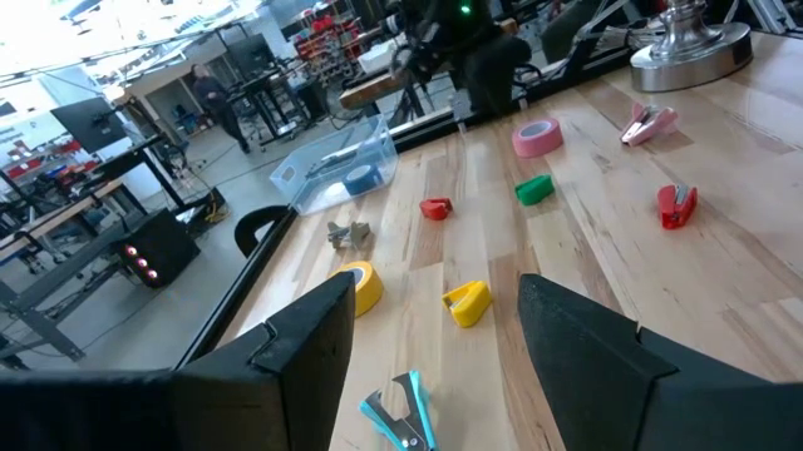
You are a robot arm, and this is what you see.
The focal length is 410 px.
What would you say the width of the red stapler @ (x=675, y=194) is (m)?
It's about 0.027 m across.
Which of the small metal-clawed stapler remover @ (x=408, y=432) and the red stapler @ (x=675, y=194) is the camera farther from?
That's the red stapler.
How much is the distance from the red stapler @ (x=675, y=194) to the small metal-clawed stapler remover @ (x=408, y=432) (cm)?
Somewhere around 27.6 cm.
